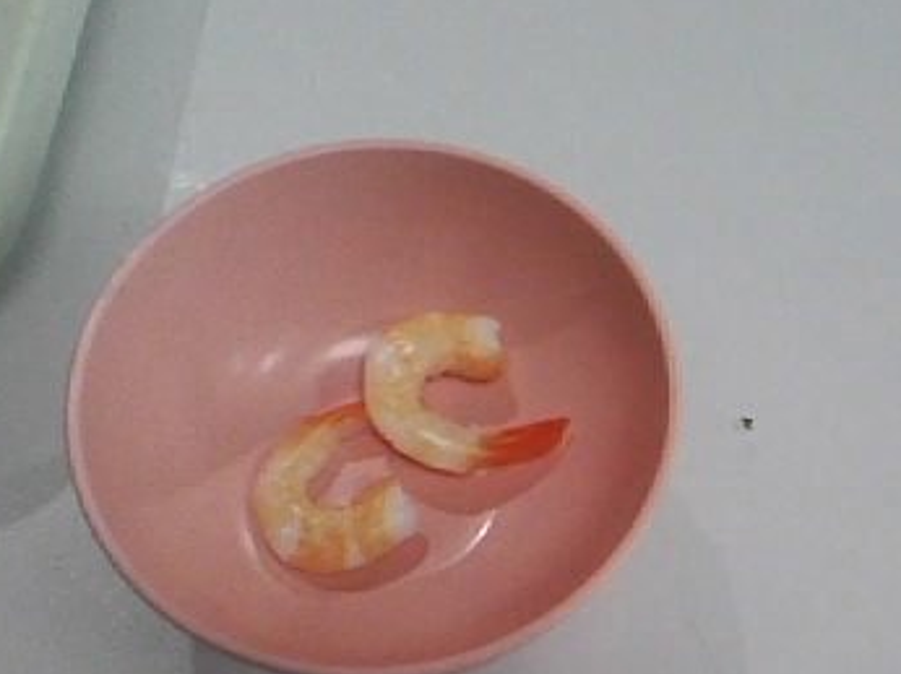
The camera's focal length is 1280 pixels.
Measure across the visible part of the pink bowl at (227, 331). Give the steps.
Physical span ≈ 13.3 cm
Edges: (69, 412), (675, 412)
Span in pixels = 675 − 69 = 606 px
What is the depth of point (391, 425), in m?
0.320
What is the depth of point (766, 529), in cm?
33.3
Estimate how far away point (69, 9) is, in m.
0.348
